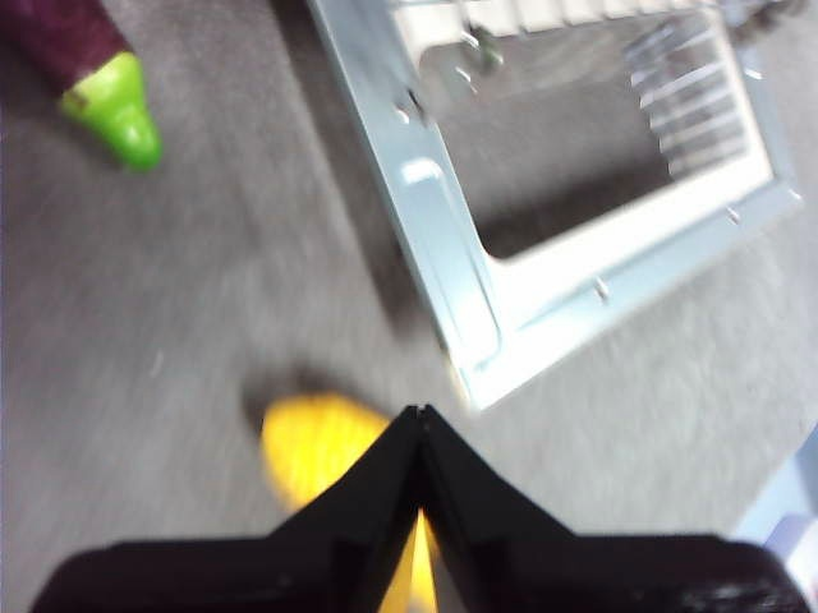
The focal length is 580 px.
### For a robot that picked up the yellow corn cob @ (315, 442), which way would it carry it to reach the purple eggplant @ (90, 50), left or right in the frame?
left

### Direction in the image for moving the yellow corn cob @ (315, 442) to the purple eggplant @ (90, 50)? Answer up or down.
up

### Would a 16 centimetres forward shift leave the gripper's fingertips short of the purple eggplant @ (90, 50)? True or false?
False

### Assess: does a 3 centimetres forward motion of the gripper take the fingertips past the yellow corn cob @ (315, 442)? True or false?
False

